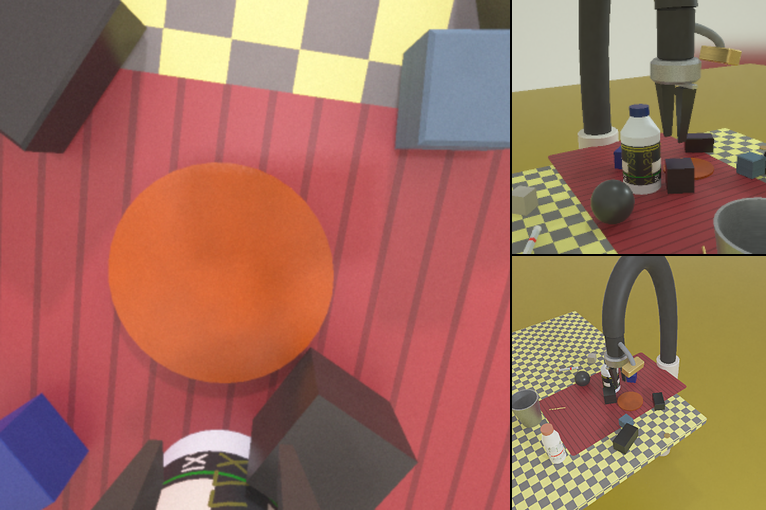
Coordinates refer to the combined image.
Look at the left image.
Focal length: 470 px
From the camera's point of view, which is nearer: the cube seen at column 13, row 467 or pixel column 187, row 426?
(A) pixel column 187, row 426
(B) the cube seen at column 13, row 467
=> B
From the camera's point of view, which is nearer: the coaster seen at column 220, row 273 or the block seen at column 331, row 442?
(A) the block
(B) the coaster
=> A
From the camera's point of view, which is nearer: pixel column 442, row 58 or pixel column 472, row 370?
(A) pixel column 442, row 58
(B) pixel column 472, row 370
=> A
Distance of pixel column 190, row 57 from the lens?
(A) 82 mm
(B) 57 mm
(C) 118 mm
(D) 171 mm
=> D
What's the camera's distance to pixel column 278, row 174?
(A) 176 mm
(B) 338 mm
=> A
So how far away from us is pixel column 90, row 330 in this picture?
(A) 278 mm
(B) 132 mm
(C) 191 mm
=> C
